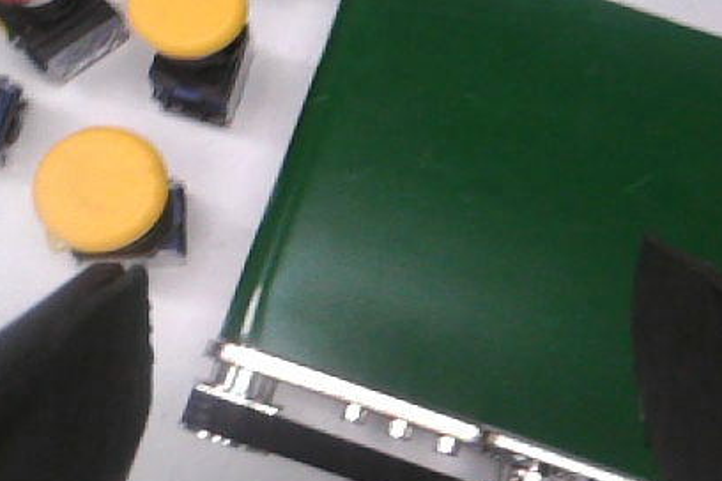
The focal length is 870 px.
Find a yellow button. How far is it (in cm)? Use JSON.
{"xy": [103, 179], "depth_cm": 25.4}
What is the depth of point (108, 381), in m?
0.104
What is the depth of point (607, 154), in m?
0.280
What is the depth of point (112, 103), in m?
0.338
